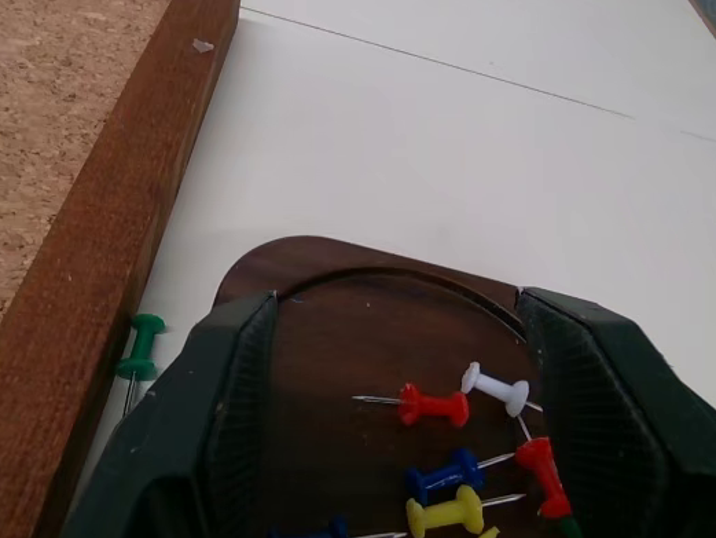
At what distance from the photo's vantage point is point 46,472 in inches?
3.19

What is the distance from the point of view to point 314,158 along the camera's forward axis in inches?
6.14

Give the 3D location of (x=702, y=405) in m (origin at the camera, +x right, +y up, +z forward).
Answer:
(0.042, -0.017, 0.067)

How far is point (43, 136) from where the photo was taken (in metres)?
0.120

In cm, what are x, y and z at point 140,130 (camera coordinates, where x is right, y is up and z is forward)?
(-5.2, 3.3, 12.7)

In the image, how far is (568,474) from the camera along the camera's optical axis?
0.083m

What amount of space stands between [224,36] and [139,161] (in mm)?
61

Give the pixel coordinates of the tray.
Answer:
(338, 314)

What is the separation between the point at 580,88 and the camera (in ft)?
0.761

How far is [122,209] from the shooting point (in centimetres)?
11.3

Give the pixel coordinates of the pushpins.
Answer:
(461, 458)

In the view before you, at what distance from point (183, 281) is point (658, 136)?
8.11 inches

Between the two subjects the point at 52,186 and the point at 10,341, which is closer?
the point at 10,341

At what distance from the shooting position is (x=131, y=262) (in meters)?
0.106

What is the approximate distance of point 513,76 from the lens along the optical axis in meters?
0.221

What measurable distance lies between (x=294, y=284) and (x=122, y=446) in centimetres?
6.3

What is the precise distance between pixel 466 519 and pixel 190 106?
115 millimetres

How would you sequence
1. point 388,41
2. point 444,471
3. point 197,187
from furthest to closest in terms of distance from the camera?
1. point 388,41
2. point 197,187
3. point 444,471

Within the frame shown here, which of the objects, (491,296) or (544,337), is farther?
(491,296)
